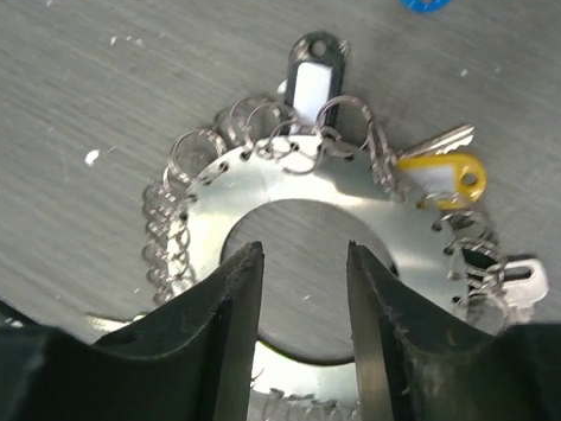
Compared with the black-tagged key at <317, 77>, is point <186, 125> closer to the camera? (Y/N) N
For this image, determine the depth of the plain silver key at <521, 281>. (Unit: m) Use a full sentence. The plain silver key at <521, 281> sits 0.184 metres from the camera.
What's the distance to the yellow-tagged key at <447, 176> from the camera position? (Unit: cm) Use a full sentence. The depth of the yellow-tagged key at <447, 176> is 17.9 centimetres.
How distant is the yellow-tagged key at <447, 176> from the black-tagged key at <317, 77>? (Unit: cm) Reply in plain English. Straight-line distance, the black-tagged key at <317, 77> to the yellow-tagged key at <447, 176>: 6.4 centimetres.
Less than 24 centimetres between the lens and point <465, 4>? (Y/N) Y
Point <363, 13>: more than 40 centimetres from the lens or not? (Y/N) N
